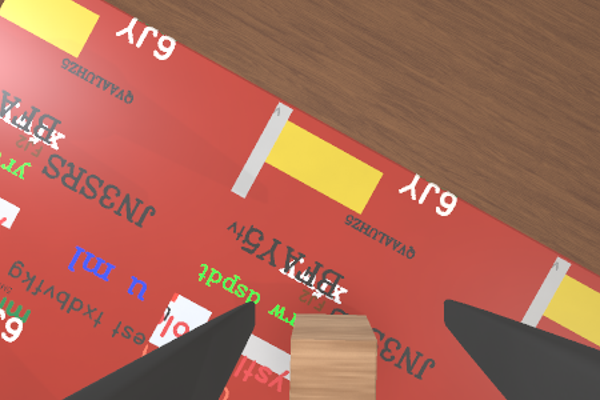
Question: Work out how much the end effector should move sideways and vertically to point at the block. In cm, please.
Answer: Shift it 0.7 centimeters to the left and 5.2 centimeters down.

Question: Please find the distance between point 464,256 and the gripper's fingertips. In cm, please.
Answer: It measures 15.6 centimeters.

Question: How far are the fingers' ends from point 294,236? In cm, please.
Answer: Around 12.4 centimeters, I'd say.

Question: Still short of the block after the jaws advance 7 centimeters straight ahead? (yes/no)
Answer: no

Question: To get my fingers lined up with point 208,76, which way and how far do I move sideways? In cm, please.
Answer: For point 208,76: 10.6 centimeters to the left.

